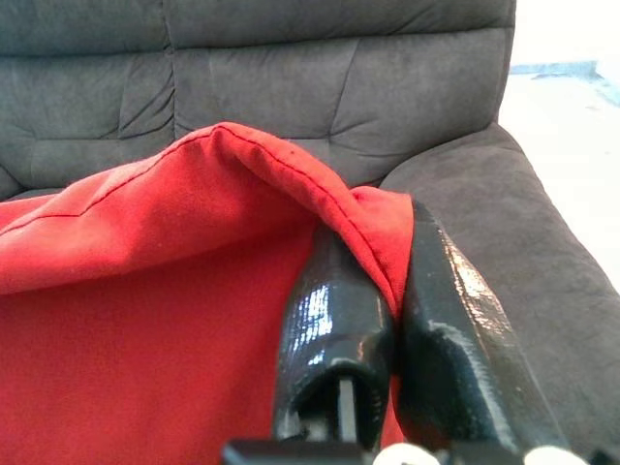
How far does the spot at pixel x=120, y=349 lie from the point of view of this shot (cm)? Just the number.
11.4

So how far away from us is the spot at pixel x=500, y=26 in this picture (cm)? Just the number.
71.8

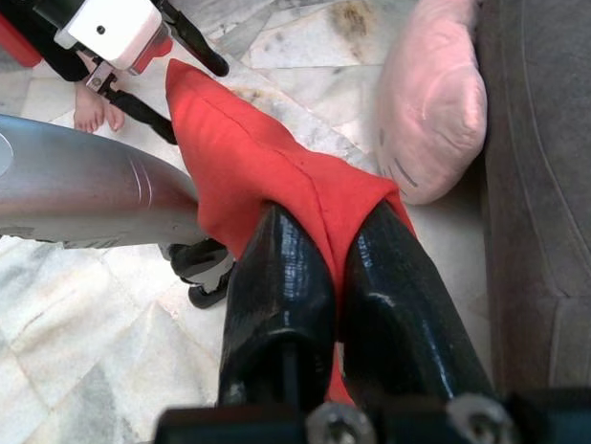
How far does the spot at pixel x=363, y=62 lie from the point of view of this shot (cm)? Just the number.
99.6

So how far away from us is the spot at pixel x=503, y=100 in this picture (cm)? Just the number.
49.8

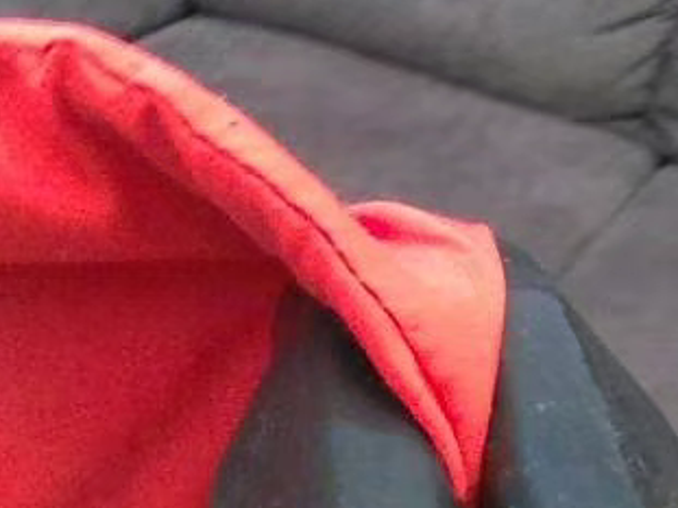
How far does the spot at pixel x=88, y=223 lie from the point of view of this shot (cm)? Just the number.
8.0

So how far away from us is the spot at pixel x=149, y=358 in this picture (cm)? Just the number.
9.7

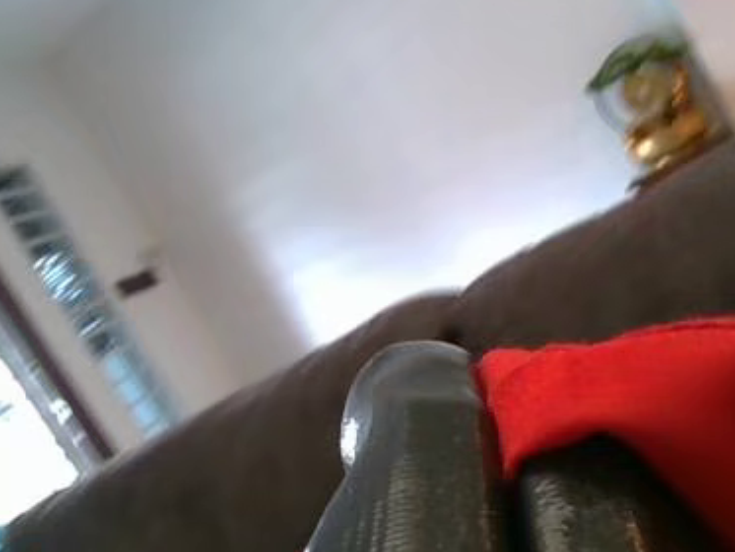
How far does the spot at pixel x=200, y=489 lie from the point of view of this shot (cm)? Just the number.
81.8

So how far away from us is the spot at pixel x=558, y=379 in this picture (cm)? Just the number.
7.0

